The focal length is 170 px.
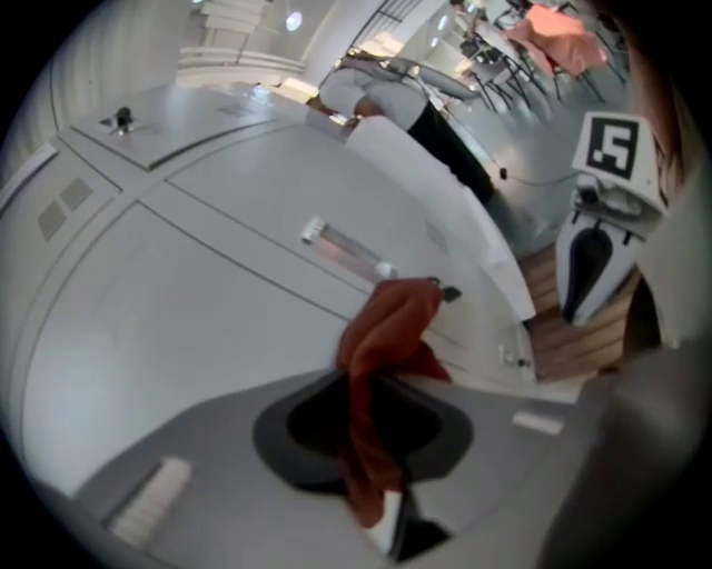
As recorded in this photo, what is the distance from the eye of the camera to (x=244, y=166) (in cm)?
13.6

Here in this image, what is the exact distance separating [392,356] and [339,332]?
4.4 cm

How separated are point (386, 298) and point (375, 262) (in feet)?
0.239

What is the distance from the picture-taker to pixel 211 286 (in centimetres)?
8.7

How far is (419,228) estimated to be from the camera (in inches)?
11.18

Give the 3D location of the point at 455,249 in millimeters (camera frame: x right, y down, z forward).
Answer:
(225, -83, 351)

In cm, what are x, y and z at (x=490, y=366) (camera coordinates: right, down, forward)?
(23.9, 14.7, 24.0)

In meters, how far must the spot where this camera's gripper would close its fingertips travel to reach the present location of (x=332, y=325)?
0.038

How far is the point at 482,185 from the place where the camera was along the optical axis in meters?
1.078

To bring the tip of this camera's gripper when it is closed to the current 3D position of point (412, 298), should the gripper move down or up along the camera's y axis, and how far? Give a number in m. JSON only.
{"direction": "up", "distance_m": 0.045}

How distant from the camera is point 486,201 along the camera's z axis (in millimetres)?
1120

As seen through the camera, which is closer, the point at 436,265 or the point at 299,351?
the point at 299,351

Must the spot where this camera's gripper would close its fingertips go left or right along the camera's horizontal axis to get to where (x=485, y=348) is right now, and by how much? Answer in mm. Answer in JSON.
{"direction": "right", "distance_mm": 225}

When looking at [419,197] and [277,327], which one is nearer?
[277,327]

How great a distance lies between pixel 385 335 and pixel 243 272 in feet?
0.338

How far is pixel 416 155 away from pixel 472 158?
1065mm

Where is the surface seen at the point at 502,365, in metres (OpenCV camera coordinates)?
(0.315, 0.175, 0.278)

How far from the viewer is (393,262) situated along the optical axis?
0.195 m

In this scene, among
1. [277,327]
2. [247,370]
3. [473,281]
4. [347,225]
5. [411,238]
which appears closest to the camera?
[247,370]

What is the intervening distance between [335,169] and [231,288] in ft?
0.734

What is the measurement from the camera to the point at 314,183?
0.592 ft

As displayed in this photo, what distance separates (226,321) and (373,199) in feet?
0.787

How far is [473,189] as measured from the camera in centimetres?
112.2

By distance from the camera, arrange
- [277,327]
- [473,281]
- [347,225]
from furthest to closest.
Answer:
1. [473,281]
2. [347,225]
3. [277,327]

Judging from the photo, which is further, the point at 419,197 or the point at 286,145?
the point at 419,197

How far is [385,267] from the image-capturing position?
0.183m

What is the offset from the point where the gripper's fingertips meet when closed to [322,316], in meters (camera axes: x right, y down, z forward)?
(-0.034, -0.031, 0.011)
